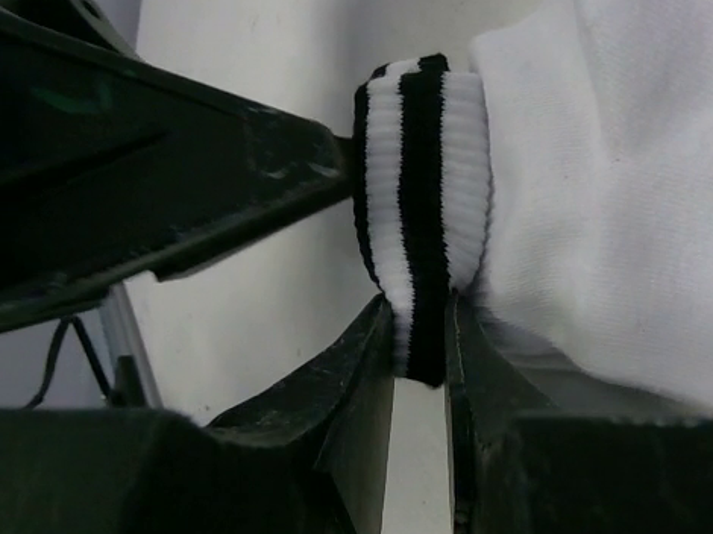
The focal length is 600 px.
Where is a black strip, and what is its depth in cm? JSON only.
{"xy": [422, 90], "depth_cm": 13.7}
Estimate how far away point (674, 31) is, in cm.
10.6
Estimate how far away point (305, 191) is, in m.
0.122
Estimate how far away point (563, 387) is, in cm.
13.1
